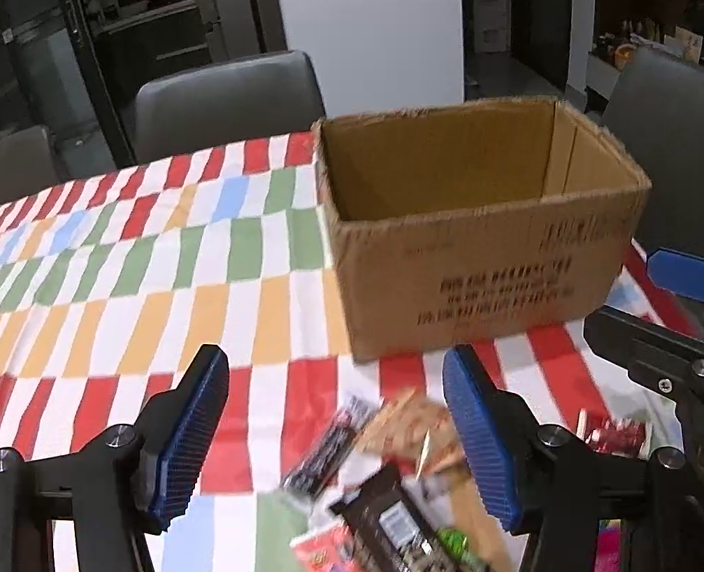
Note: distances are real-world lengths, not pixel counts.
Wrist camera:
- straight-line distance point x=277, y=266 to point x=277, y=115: 41.6 cm
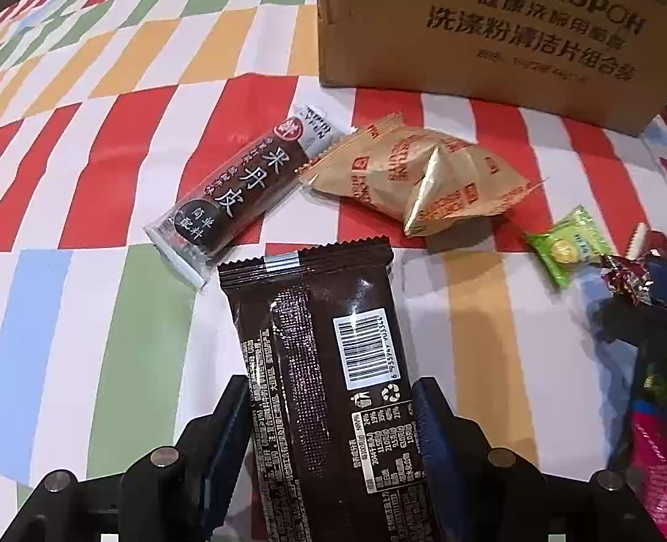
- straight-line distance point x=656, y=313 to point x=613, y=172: 12.8 cm
